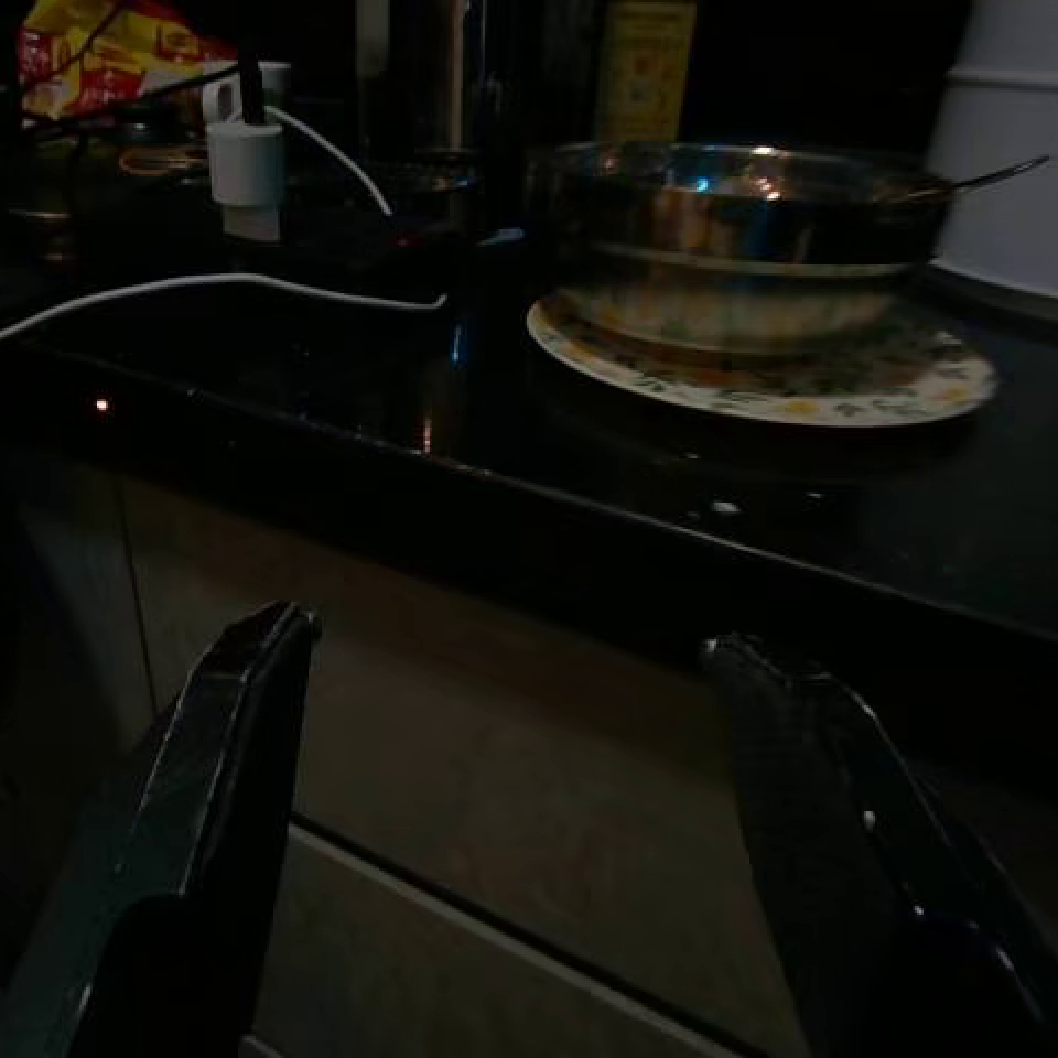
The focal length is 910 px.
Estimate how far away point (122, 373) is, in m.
0.355
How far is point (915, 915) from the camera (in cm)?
6.7
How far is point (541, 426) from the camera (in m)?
0.320
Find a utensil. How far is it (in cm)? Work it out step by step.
Position in the image: (717, 247)
Edges: (552, 244), (931, 255)
Size in pixels = sqrt((931 - 552)**2 + (255 - 244)**2) = 379 px
Actual size ~ 14.1 cm
Depth = focal length * actual size / size in pixels = 910 * 14.1 / 379 = 33.9 cm
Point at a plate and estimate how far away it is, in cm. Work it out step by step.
Position in the image: (913, 373)
Edges: (552, 355), (996, 379)
Size in pixels = sqrt((996 - 552)**2 + (379 - 355)**2) = 445 px
Actual size ~ 17.1 cm
Depth = focal length * actual size / size in pixels = 910 * 17.1 / 445 = 35.0 cm
